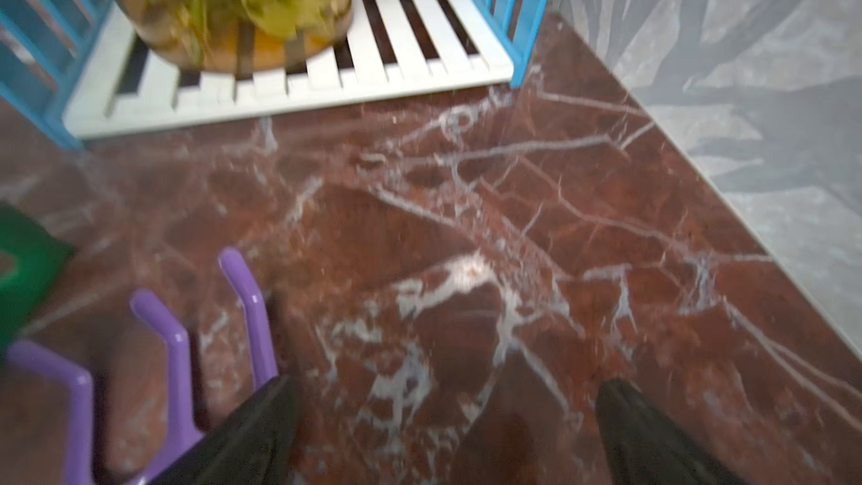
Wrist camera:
- Along the direction of approach, how far does the purple rake at <172, 365> lie ahead of the tips? Use inches. Number only.
= 1.0
- Does reaching the purple rake at <172, 365> mean moving the hand left or right?
= left
